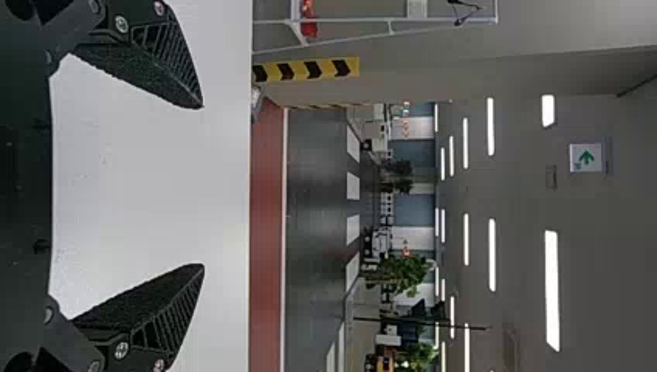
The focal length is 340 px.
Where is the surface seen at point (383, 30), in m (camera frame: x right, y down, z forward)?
(0.323, -0.997, 2.165)

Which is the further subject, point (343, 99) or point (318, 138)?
point (318, 138)

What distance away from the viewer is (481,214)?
22.896 feet

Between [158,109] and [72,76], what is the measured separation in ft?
0.329

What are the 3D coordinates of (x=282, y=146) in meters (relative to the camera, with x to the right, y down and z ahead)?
(-0.480, -0.360, 3.190)

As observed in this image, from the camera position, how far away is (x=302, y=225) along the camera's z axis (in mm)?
3835

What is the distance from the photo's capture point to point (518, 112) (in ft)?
15.645

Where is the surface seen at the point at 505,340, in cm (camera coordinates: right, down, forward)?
(265.7, 240.1, 514.3)

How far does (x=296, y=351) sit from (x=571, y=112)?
369.0 cm

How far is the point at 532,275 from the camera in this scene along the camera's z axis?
4.227 meters

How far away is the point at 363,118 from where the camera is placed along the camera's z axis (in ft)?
24.799

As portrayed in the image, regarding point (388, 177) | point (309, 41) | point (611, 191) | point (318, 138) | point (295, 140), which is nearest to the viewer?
point (309, 41)

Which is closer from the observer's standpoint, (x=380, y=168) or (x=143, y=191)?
(x=143, y=191)

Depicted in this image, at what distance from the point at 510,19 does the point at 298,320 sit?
3274 millimetres

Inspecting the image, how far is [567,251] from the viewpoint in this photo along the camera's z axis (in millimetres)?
3337

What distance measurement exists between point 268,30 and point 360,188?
624.4 cm

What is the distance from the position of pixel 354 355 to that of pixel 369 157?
15.684 feet

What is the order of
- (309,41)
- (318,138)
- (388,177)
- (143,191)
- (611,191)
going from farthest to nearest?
(388,177), (318,138), (611,191), (309,41), (143,191)

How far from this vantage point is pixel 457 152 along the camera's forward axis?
8622mm

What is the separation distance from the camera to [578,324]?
121.99 inches

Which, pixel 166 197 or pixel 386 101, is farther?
pixel 386 101

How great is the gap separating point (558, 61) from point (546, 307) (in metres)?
2.986

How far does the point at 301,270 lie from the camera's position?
12.374 ft
